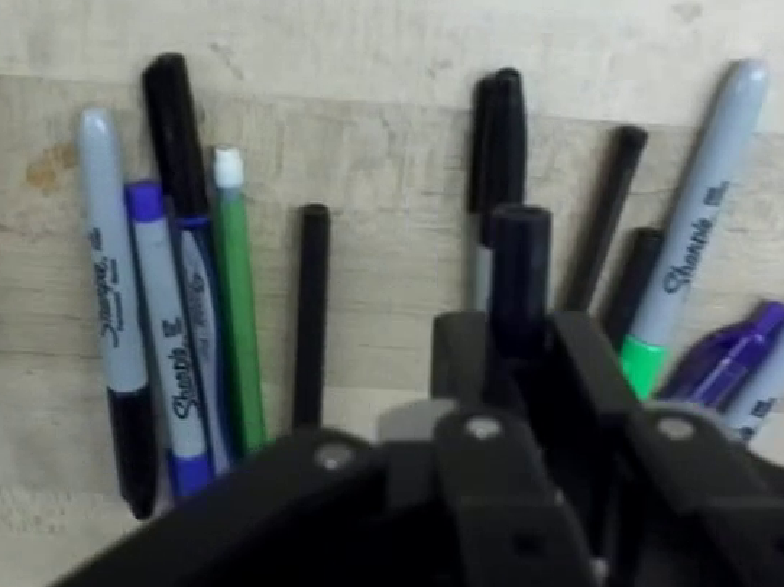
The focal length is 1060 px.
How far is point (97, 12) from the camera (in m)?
0.279
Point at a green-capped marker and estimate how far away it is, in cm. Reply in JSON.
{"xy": [703, 206], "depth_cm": 29.7}
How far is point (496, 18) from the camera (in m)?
0.283
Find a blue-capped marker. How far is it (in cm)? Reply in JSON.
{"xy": [169, 333], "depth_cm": 31.1}
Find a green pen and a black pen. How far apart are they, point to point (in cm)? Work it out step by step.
Green pen: at (242, 320), depth ~ 31.3 cm
Black pen: at (521, 260), depth ~ 16.6 cm
Difference in the image plane ~ 5.8 cm
Depth difference = 31.3 - 16.6 = 14.7 cm
Distance = sqrt(difference in the image plane**2 + depth difference**2) = sqrt(5.8**2 + 14.7**2) = 15.8 cm
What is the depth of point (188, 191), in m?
0.292
